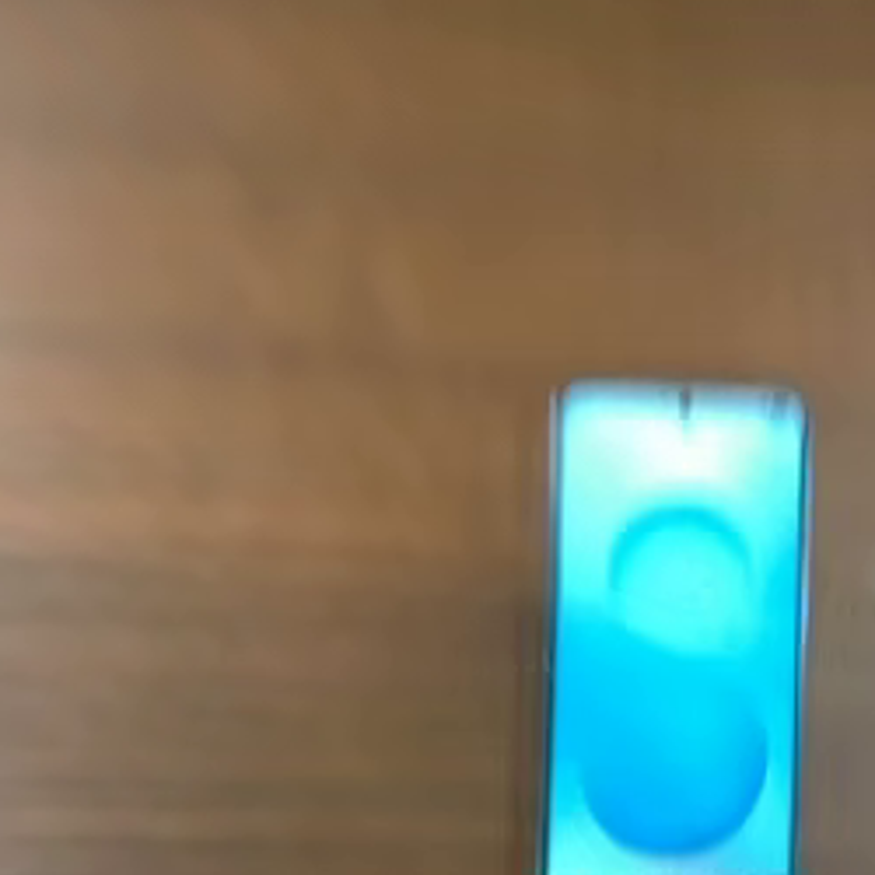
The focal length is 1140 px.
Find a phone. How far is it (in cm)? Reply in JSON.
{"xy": [680, 453], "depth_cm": 30.0}
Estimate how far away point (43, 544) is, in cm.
28.0
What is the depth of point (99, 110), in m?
0.289
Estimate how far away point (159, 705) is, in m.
0.283
